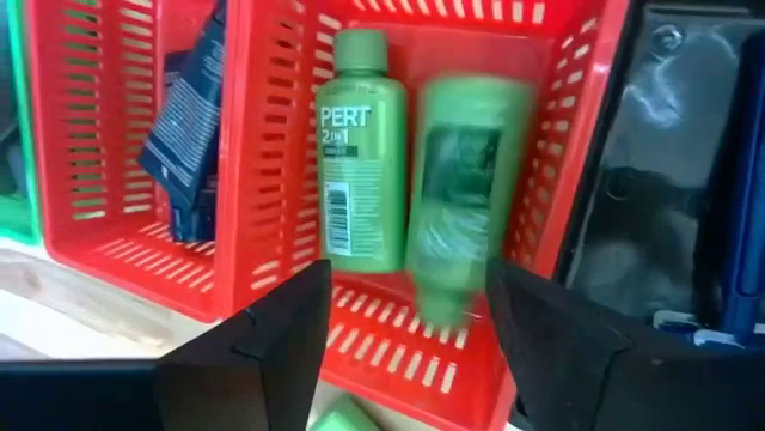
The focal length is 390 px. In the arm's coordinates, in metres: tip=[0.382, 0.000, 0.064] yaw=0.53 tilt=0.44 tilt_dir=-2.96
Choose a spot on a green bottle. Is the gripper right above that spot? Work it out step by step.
Green bottle: at (453, 193)
Where the gripper would land: (453, 243)
Offset right in the picture ≈ -0.001 m
Offset up in the picture ≈ 0.019 m
Picture right, in the arm's axes = (cos(yaw), sin(yaw)) = (cos(0.53), sin(0.53)) = (0.863, 0.506)
Picture up, in the arm's axes = (-sin(yaw), cos(yaw)) = (-0.506, 0.863)
Move = offset right × picture right + offset up × picture up = -0.001 × (0.863, 0.506) + 0.019 × (-0.506, 0.863) = (-0.010, 0.016) m
Goal = tip + move = (0.382, 0.000) + (-0.010, 0.016) = (0.372, 0.016) m
Distance to move = √((-0.010)² + 0.016²) = 0.019 m
Lined up (within 0.02 m)? 0.019 < 0.02, so yes
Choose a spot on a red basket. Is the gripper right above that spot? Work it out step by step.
Red basket: at (562, 144)
Where the gripper would land: (453, 243)
Offset right in the picture ≈ 0.033 m
Offset up in the picture ≈ 0.037 m
Picture right, in the arm's axes = (cos(yaw), sin(yaw)) = (cos(0.53), sin(0.53)) = (0.863, 0.506)
Picture up, in the arm's axes = (-sin(yaw), cos(yaw)) = (-0.506, 0.863)
Move = offset right × picture right + offset up × picture up = 0.033 × (0.863, 0.506) + 0.037 × (-0.506, 0.863) = (0.010, 0.049) m
Goal = tip + move = (0.382, 0.000) + (0.010, 0.049) = (0.392, 0.049) m
Distance to move = √(0.010² + 0.049²) = 0.050 m
Lined up (within 0.02 m)? 0.050 ≥ 0.02, so no
